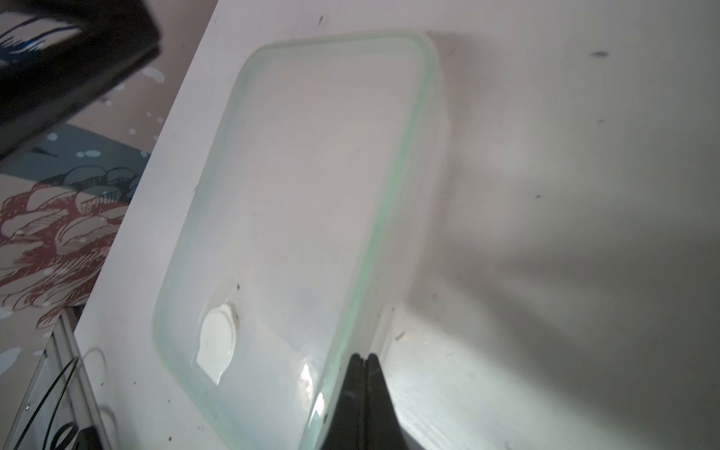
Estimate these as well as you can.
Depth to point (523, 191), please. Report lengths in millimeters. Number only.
144

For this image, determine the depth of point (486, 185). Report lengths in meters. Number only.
0.153

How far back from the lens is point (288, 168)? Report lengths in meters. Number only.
0.205

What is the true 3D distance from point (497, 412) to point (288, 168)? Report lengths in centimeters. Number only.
19.9

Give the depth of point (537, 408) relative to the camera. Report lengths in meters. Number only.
0.124

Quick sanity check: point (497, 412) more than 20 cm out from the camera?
Nope

